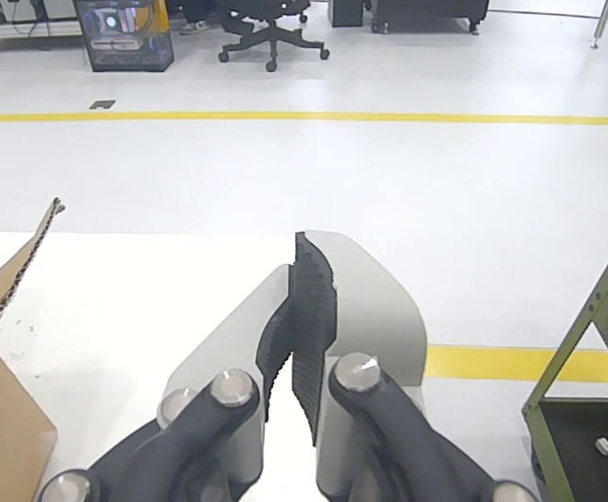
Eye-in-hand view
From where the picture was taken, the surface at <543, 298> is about 1.30 m away.
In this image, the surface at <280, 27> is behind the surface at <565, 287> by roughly 1.40 m.
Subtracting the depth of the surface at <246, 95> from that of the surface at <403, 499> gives -2.35 m.
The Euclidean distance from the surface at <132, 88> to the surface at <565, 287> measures 2.33 m.
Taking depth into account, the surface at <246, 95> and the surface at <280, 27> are 0.61 m apart.
